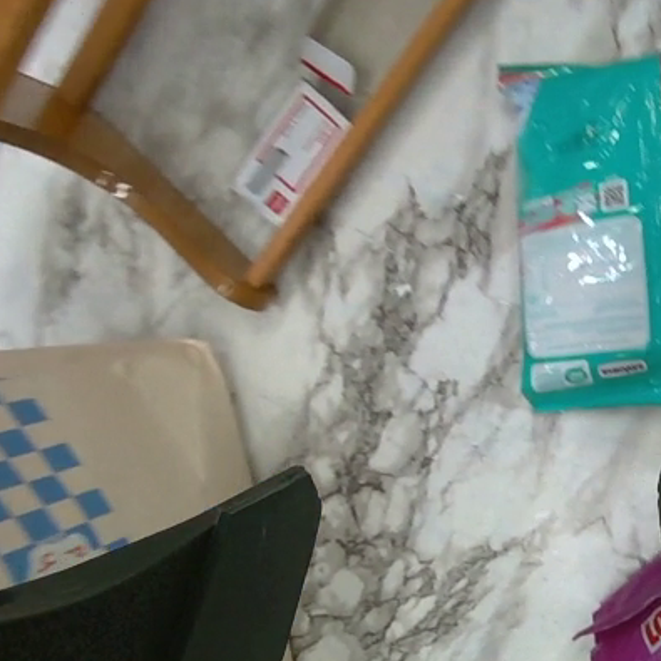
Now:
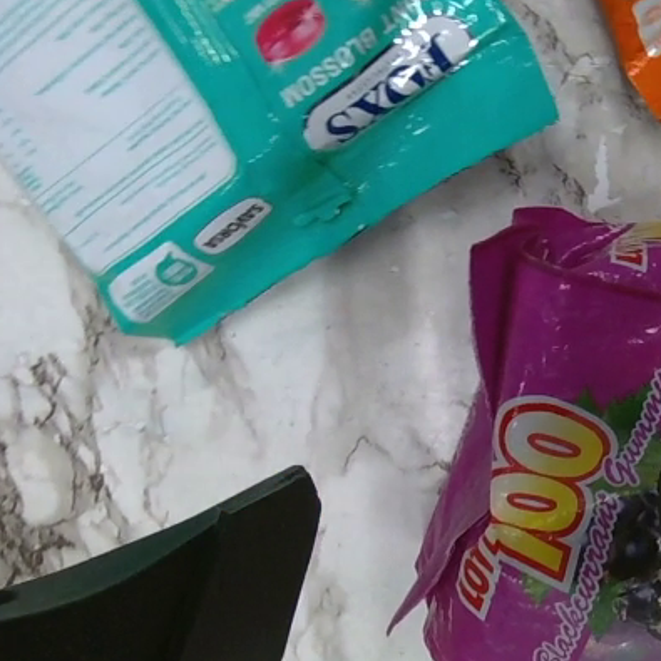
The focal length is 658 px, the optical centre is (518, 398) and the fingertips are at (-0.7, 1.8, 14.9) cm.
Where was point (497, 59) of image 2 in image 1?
out of view
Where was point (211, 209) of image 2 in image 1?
[620, 356]
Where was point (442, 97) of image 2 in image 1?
out of view
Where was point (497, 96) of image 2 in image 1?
out of view
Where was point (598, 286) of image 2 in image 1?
out of view
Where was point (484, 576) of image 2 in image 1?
out of view
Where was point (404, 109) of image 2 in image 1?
out of view
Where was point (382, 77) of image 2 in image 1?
out of view
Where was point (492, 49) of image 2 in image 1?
out of view
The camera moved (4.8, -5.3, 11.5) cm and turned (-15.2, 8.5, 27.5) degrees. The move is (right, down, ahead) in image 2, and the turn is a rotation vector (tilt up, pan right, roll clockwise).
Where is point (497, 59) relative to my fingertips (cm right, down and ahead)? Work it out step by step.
In image 1: out of view, so can't triangulate
Estimated depth ≈ 14.9 cm
Right of the camera = (x − centre x) × depth / focal length = (497 − 518) × 14.9 / 658 = -0.5 cm
Down from the camera = (y − centre y) × depth / focal length = (59 − 398) × 14.9 / 658 = -7.7 cm
From the fingertips = (right, down, depth) − fingertips = (-0.5, -7.7, 14.9) − (-0.7, 1.8, 14.9) = (0.2, -9.5, 0.0) cm
If I closed now, would that point be between the fingertips? no
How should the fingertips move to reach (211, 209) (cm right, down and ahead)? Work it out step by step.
In image 1: (620, 356)
Lens distortion: small
Corrected for the turn = (620, 356) rotated by (15.2, -8.5, -27.5) degrees = (453, 159)
Disparity in x = 453 − 211 = 242 px
Pixels from centre = 453 − 518 = -65 px
Depth = (focal length × move right − pixels from centre × move ahead) / disparity = (658 × 4.8 − (-65) × 11.5) / 242 = (3158.4 − (-747.5)) / 242 = 3905.9 / 242 = 16.1 cm
Right of the camera = (x − centre x) × depth / focal length = (211 − 518) × 16.1 / 658 = -7.5 cm
Down from the camera = (y − centre y) × depth / focal length = (209 − 398) × 16.1 / 658 = -4.6 cm
From the fingertips = (right, down, depth) − fingertips = (-7.5, -4.6, 16.1) − (-0.7, 1.8, 14.9) = (-6.8, -6.4, 1.2) cm
If I closed now, would that point be between the fingertips? no
